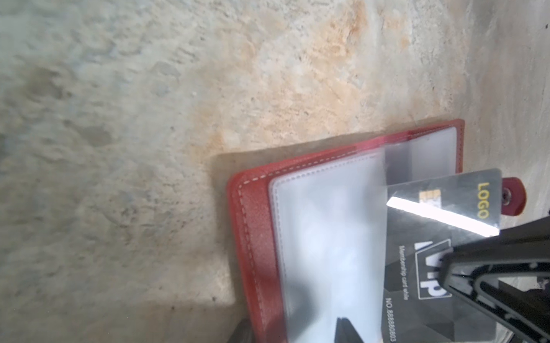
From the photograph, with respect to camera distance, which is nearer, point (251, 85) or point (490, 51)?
point (251, 85)

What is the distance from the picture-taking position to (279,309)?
3.73 inches

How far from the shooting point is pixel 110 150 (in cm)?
6.7

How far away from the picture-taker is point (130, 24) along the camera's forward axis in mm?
67

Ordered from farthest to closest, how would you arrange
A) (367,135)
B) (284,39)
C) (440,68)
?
1. (440,68)
2. (367,135)
3. (284,39)

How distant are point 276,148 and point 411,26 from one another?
0.312 feet

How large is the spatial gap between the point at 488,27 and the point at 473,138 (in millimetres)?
71

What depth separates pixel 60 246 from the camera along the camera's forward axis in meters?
0.063

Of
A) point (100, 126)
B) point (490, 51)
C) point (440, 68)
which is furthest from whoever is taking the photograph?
point (490, 51)

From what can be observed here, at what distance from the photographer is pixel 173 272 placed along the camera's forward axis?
7.7cm

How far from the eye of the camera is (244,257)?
0.284 feet

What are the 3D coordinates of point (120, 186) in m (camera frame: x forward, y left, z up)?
(0.069, 0.039, -0.004)

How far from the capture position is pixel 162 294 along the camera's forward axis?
0.076 meters

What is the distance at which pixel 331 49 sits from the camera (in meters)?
0.099

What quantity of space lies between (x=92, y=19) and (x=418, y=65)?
13.5 centimetres

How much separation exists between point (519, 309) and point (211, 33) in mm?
167

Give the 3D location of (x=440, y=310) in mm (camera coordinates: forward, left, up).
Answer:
(120, -84, -66)

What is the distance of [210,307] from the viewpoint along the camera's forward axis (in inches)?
3.31

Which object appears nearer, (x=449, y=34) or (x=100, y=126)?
(x=100, y=126)

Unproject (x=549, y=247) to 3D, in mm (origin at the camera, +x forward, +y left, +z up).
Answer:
(99, -118, -31)

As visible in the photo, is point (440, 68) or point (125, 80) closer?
point (125, 80)
